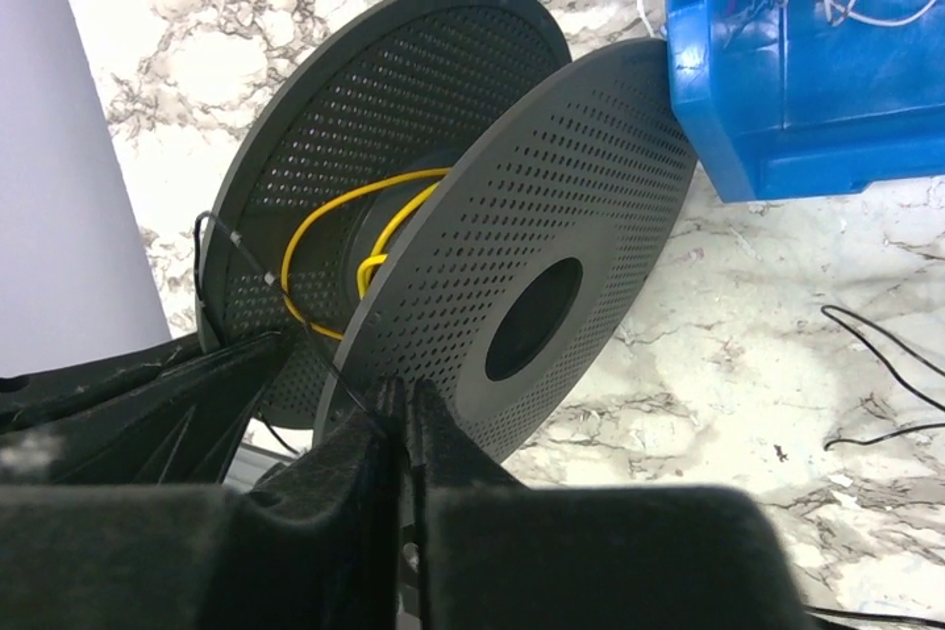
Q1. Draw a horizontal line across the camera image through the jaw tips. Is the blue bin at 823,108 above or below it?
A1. Above

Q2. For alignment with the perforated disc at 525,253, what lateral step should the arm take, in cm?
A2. 3.4 centimetres right

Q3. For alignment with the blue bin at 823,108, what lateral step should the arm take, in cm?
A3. 16.0 centimetres right

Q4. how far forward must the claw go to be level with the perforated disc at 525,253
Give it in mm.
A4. Approximately 42 millimetres

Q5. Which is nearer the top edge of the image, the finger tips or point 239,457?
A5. The finger tips

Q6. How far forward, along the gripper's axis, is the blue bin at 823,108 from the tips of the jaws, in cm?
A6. Approximately 12.4 centimetres

